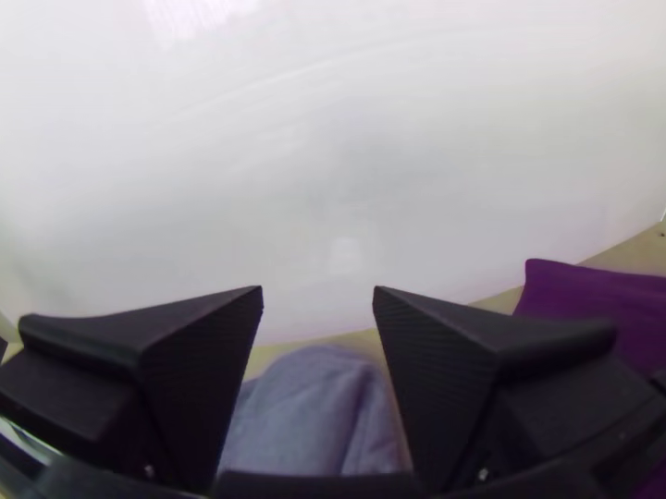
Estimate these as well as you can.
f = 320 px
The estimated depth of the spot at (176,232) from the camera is 36.1 centimeters.
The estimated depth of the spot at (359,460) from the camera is 21.5 centimeters.
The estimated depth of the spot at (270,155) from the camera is 30.1 centimeters.
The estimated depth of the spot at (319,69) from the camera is 24.5 centimeters.
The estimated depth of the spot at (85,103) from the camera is 23.2 centimeters.
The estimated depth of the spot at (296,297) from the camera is 38.1 centimeters.
